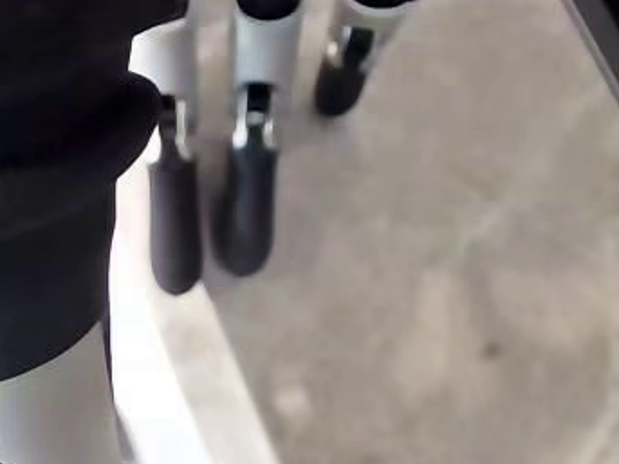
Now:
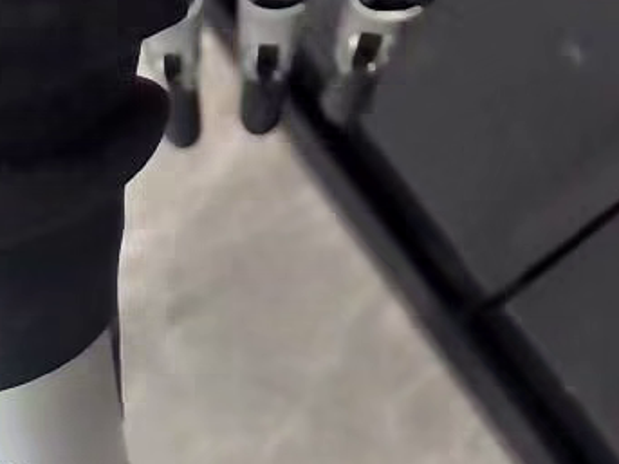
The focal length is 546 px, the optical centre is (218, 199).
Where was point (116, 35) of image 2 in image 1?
on the gripper
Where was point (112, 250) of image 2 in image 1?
on the gripper
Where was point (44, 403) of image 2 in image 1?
on the gripper
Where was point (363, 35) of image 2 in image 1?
on the gripper
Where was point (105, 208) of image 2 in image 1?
on the gripper
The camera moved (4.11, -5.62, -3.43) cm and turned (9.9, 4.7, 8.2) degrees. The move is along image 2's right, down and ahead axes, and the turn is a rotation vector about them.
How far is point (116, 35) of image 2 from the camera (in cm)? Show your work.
Match in image 1: it moves with the camera, so can't triangulate
Depth by eye ≈ 5.5 cm
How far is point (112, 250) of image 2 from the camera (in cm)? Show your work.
Match in image 1: it moves with the camera, so can't triangulate
Depth by eye ≈ 7.2 cm
